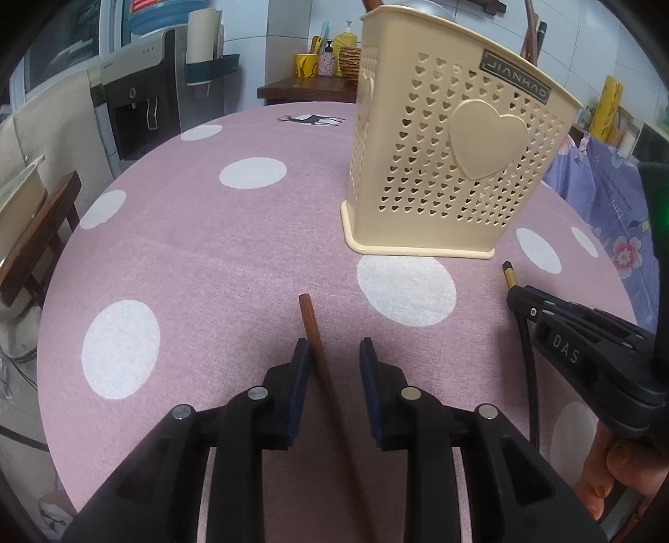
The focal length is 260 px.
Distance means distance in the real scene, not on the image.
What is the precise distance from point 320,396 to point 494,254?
186 millimetres

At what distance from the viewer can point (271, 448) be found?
64 mm

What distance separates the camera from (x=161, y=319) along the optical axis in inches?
5.08

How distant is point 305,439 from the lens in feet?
0.335

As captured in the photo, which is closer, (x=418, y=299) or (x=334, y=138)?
(x=418, y=299)

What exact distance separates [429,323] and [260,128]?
1.155 ft

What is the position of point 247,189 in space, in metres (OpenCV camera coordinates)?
(-0.080, -0.083, 0.215)

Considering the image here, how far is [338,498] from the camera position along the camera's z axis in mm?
85

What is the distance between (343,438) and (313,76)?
1093 mm

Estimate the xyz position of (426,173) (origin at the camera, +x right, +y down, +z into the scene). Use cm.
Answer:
(5.1, -6.0, 13.0)

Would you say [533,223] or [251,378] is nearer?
[251,378]

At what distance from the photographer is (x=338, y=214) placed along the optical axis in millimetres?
203

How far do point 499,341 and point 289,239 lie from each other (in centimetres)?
16.3

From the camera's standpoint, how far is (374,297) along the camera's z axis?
156 mm

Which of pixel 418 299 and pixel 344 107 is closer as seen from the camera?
pixel 418 299

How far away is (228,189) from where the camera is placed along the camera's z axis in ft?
0.704

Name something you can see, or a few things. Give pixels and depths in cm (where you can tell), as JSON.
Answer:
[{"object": "pink dotted tablecloth", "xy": [209, 259], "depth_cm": 16.1}, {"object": "water dispenser", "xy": [138, 108]}, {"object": "brown chopstick", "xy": [322, 363], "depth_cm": 12.7}, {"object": "cream plastic utensil holder", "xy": [443, 167], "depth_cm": 12.5}]

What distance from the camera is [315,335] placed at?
5.36 inches
